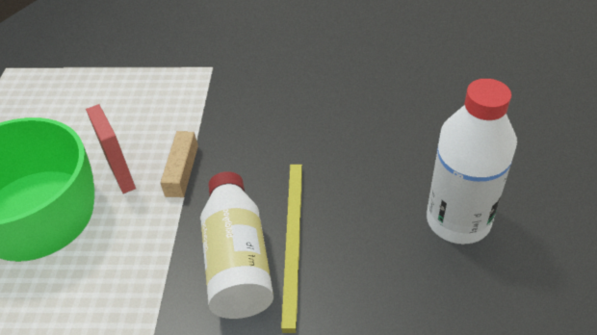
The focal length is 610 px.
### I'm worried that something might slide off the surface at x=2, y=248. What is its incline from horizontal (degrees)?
81

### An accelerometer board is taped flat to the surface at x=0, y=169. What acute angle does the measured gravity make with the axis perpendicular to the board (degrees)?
77

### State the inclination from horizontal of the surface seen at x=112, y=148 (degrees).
90

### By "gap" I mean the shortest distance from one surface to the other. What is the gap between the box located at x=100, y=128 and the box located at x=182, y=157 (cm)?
2.8

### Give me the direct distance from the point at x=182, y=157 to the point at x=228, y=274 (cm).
15.6

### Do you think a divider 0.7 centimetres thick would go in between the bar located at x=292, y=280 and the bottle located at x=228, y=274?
Yes

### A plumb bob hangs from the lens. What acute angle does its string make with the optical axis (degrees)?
43

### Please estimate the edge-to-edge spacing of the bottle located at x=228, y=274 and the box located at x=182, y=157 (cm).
2.8

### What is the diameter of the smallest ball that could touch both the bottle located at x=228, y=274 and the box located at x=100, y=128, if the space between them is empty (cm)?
7.4

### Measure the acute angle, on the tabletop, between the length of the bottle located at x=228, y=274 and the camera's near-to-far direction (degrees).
7

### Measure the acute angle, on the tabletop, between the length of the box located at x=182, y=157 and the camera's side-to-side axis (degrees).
85

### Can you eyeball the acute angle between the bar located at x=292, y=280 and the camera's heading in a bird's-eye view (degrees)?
5

